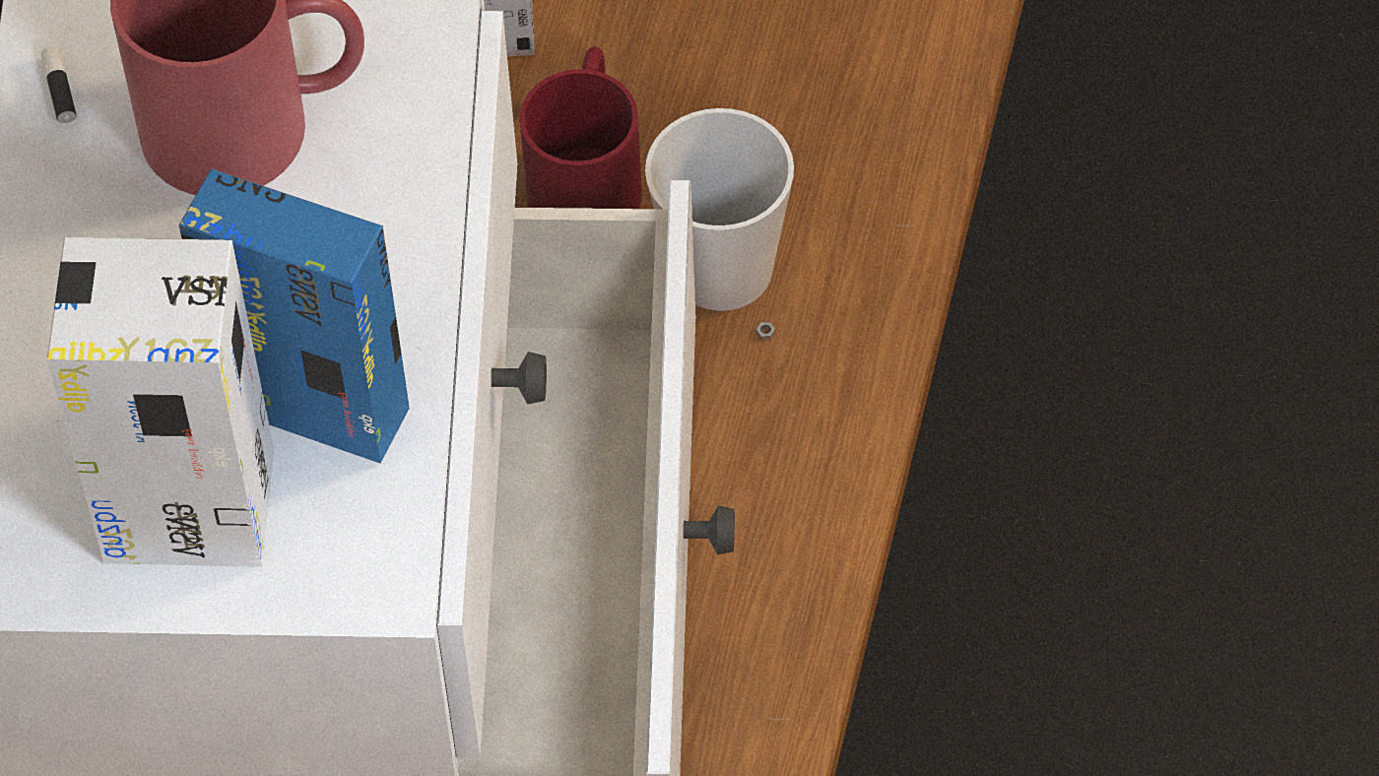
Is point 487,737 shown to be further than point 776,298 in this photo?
No

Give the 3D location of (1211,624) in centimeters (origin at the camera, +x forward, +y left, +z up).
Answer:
(332.3, -41.2, -18.7)

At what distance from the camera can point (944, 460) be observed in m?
3.409

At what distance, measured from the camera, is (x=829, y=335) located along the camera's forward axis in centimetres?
249.4

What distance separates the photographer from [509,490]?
2427 millimetres

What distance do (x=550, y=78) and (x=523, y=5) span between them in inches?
3.29

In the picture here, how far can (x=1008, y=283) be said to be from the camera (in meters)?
3.499

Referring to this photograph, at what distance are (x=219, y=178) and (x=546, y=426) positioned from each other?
1.672 feet

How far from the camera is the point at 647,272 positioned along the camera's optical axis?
243.2 cm

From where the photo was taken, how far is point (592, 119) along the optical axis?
2.539 m

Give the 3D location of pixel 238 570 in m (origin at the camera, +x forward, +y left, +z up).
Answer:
(2.048, 0.219, -0.089)

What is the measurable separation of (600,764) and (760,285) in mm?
329

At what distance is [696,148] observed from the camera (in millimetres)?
2473

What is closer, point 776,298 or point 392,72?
point 392,72

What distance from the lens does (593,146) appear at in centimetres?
256.3

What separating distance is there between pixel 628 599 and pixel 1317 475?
1.144 meters

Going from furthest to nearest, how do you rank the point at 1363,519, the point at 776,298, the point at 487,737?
the point at 1363,519 → the point at 776,298 → the point at 487,737
